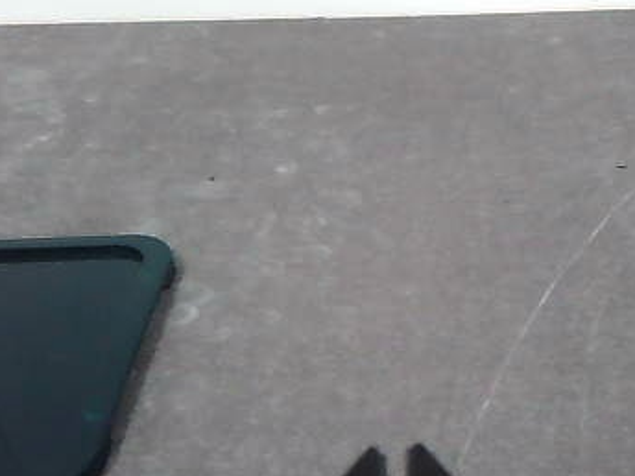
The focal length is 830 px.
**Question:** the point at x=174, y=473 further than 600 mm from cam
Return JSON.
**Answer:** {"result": false}

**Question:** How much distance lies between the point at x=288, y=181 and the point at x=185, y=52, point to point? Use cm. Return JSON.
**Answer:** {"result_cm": 22.8}

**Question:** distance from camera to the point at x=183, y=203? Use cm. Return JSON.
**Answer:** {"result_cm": 43.7}

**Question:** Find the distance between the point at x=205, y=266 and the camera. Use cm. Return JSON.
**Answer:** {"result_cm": 38.5}

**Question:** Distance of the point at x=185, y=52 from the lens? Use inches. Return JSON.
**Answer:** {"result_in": 25.1}

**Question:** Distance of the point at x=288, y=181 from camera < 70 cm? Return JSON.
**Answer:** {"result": true}

